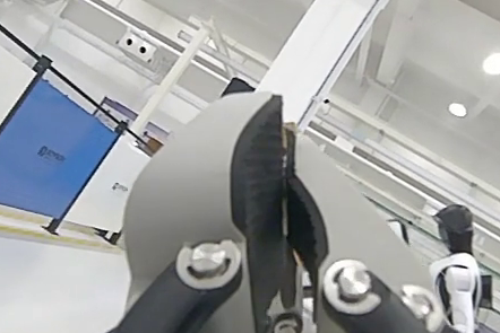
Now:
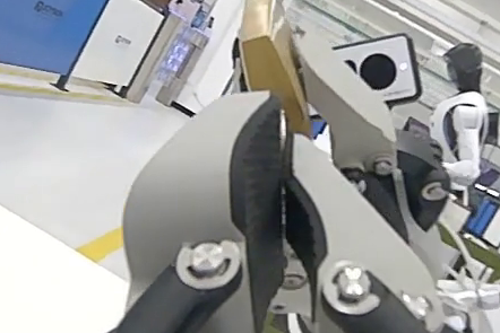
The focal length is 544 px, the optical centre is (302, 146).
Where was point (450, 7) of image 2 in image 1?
[441, 169]
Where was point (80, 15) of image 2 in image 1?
[81, 161]
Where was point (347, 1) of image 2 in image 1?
[342, 159]
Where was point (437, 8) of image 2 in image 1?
[428, 169]
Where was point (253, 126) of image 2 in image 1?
on the gripper
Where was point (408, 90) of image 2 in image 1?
hidden
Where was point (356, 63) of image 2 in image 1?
hidden
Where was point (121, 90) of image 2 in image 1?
[112, 237]
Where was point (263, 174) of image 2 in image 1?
on the gripper
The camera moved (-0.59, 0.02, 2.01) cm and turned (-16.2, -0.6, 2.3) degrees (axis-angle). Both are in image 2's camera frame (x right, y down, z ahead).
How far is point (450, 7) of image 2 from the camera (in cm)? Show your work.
Same point in image 1: (441, 169)
Lens distortion: small
With the camera's turn undone = (441, 169) rotated by (16.2, 0.6, -2.3) degrees = (449, 6)
Shift in x = 449 − 450 = -1 px, too small to triangulate
Estimated depth ≈ 609.2 cm
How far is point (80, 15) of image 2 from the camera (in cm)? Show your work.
Same point in image 1: (81, 161)
Lens distortion: small
With the camera's turn undone = (81, 161) rotated by (16.2, 0.6, -2.3) degrees = (79, 14)
Shift in x = 79 − 80 = -1 px, too small to triangulate
Estimated depth ≈ 434.4 cm
